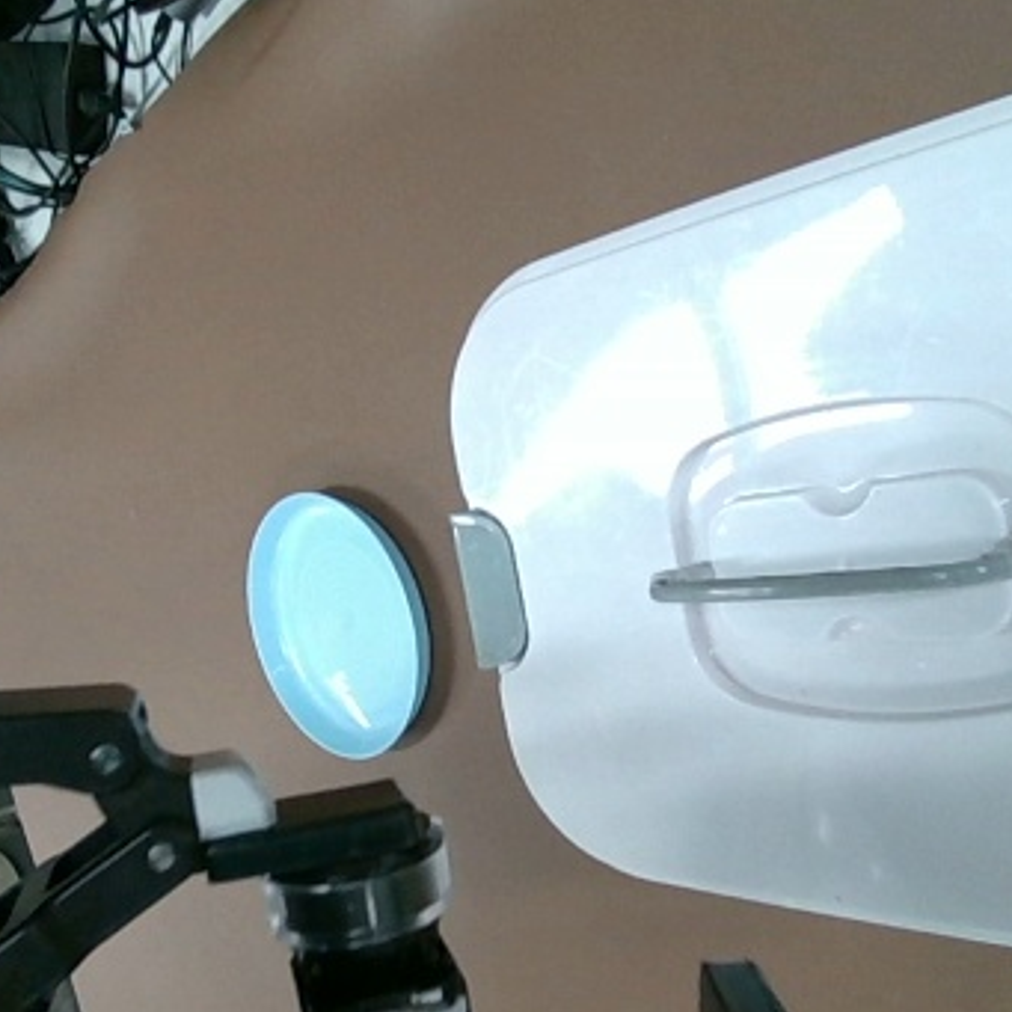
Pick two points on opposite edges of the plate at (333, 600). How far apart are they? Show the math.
Physical size ≈ 18.0 cm
Edges: (297, 497), (382, 753)
Apparent size = √((382 − 297)² + (753 − 497)²) = 270 px
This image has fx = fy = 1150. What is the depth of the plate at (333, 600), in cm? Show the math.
Distance = focal length × physical size ÷ apparent size = 1150 × 18.0 ÷ 270 = 76.7 cm
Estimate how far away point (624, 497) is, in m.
0.408
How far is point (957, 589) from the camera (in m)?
0.328
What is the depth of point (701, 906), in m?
0.614
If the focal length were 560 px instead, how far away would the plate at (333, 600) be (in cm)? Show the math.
Distance = focal length × physical size ÷ apparent size = 560 × 18.0 ÷ 270 = 37.3 cm
